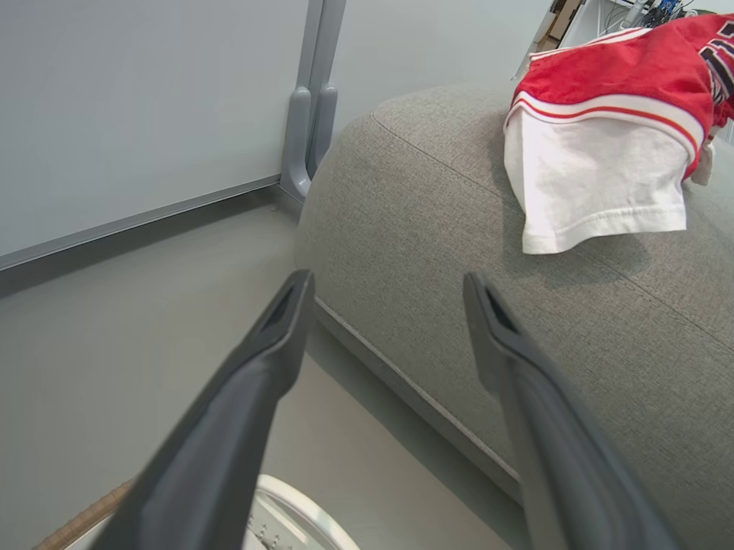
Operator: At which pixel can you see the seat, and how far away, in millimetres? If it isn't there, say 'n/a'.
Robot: (651, 344), 254 mm
